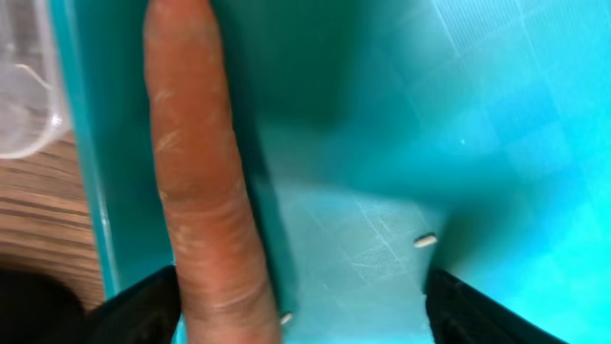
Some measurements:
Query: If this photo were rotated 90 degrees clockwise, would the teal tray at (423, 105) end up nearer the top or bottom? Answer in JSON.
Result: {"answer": "bottom"}
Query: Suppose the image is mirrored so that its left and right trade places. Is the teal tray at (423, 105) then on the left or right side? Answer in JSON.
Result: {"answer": "left"}
